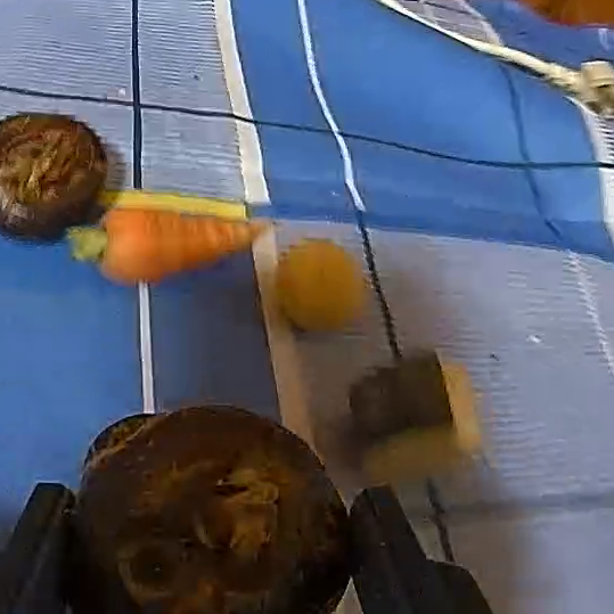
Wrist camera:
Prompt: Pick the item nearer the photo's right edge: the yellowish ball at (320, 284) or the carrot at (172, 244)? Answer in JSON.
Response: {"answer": "the yellowish ball"}

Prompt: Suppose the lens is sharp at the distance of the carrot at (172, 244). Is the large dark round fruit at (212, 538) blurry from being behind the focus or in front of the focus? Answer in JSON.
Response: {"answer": "in front of the focus"}

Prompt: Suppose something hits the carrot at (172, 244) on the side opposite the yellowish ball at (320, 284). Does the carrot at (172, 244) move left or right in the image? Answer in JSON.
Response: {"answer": "right"}

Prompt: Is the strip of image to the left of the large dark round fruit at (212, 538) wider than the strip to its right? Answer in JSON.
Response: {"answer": "no"}

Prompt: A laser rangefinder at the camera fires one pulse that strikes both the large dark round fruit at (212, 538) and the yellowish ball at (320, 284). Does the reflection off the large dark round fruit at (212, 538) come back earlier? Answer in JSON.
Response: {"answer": "yes"}

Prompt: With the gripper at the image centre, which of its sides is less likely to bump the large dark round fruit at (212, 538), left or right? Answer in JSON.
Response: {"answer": "right"}

